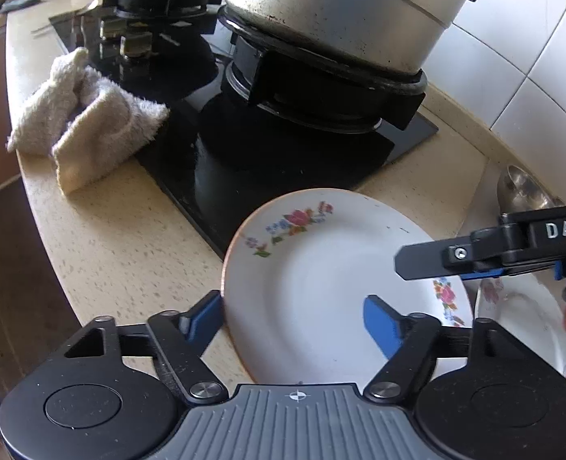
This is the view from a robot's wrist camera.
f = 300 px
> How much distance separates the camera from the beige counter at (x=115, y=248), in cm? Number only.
16.3
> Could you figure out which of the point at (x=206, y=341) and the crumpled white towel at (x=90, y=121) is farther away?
crumpled white towel at (x=90, y=121)
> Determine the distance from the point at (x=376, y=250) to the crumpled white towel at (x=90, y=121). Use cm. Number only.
21.5
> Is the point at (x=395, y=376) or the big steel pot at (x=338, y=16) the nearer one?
point at (x=395, y=376)
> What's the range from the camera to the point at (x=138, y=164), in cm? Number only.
20.7
